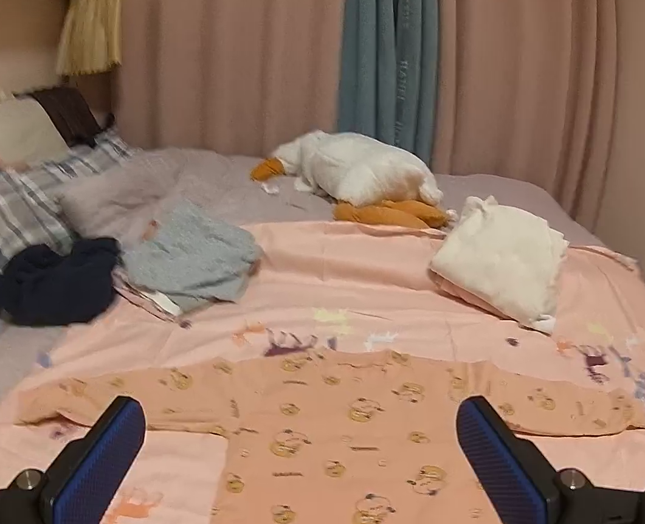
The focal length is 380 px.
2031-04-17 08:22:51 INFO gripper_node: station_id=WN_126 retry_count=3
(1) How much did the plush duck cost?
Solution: Can't tell from the photo
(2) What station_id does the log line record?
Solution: WN_126
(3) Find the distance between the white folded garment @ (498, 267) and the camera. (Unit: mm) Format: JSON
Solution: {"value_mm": 655}
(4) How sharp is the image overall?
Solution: It is somewhat soft, with fine details slightly blurred.
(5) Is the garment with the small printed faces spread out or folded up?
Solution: Spread out flat
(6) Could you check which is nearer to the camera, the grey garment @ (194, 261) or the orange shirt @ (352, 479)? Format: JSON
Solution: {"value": "orange shirt"}
